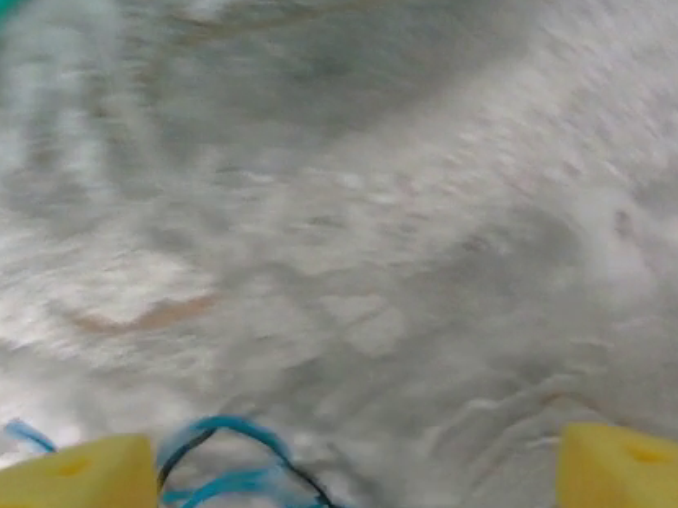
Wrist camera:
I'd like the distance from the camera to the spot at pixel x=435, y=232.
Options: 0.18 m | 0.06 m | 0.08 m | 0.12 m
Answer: 0.12 m
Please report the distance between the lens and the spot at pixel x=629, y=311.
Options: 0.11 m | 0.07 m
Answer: 0.11 m
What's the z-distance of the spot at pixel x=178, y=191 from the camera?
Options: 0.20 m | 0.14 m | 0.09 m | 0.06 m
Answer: 0.14 m
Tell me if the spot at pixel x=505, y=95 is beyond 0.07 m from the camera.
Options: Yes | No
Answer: Yes
